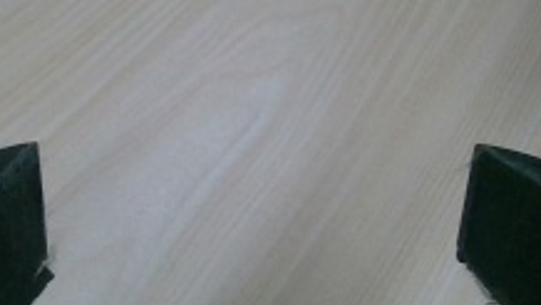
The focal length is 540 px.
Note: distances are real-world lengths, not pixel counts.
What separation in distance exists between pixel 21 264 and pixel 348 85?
172mm

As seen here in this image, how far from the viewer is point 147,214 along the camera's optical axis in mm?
193

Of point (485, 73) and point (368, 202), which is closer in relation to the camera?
point (368, 202)

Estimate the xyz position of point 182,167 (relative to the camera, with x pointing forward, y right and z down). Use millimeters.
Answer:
(203, -34, 6)

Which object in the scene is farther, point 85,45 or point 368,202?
point 85,45

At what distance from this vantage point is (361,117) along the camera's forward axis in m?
0.22

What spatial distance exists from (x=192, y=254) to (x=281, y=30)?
0.11 metres

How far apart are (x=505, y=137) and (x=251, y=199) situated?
0.10 m

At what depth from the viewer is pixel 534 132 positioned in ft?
0.74

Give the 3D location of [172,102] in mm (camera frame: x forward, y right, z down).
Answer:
(218, -41, -20)

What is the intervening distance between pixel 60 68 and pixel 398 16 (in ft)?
0.50

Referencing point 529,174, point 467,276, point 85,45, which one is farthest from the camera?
point 85,45

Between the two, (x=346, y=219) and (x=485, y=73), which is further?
(x=485, y=73)

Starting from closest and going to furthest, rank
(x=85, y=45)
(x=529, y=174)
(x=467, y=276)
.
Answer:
(x=529, y=174)
(x=467, y=276)
(x=85, y=45)

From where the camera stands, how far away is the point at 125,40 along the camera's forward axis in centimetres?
23.2

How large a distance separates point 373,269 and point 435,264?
2.2 centimetres

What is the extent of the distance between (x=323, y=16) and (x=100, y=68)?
103mm

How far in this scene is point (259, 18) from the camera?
0.803 feet

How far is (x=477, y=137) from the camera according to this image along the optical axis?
22.2 cm

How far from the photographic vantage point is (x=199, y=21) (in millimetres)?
241

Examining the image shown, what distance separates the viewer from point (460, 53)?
24.4cm

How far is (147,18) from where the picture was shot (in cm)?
23.9

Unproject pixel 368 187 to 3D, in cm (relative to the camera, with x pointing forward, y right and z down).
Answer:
(20.7, 3.6, 1.3)
